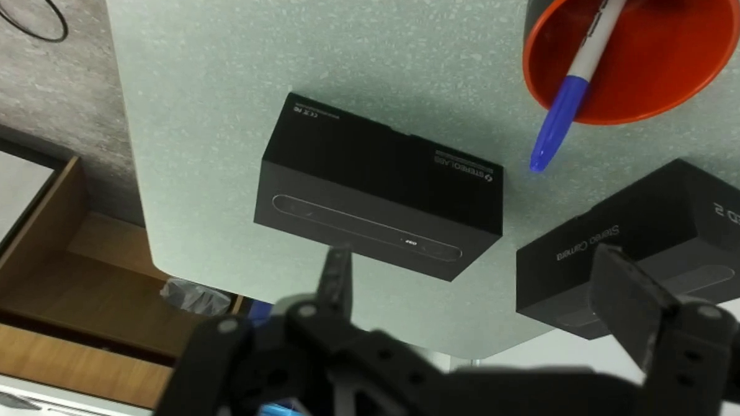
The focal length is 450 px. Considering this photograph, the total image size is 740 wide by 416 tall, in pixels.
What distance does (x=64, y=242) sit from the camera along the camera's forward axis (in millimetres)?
2241

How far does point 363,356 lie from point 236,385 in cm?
3.0

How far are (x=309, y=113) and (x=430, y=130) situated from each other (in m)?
0.104

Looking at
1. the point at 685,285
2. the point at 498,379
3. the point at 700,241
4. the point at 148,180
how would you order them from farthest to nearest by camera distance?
the point at 148,180
the point at 685,285
the point at 700,241
the point at 498,379

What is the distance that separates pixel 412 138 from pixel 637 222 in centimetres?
20.3

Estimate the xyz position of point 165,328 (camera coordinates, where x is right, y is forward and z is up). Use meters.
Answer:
(-0.921, 2.085, -0.547)

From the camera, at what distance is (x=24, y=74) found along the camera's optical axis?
5.317 ft

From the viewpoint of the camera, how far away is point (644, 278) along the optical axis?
130mm

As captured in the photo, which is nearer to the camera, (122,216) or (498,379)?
(498,379)

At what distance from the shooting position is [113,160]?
198.9 cm

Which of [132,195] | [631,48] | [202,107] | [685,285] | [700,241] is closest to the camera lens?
[631,48]

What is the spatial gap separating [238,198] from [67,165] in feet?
6.057

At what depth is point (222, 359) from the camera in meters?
0.097

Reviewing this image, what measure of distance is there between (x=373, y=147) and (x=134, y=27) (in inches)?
8.21

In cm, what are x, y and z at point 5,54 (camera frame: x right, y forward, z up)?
(-121.3, 155.3, 51.2)

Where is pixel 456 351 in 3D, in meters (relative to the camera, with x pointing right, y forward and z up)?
(0.167, 0.877, -0.278)

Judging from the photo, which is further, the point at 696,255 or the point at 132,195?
the point at 132,195

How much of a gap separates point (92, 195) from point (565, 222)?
7.862 ft

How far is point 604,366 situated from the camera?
1.958 feet

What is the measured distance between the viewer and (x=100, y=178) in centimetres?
212.8

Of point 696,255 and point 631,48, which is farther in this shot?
point 696,255

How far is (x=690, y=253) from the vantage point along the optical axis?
338mm

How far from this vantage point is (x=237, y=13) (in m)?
0.333
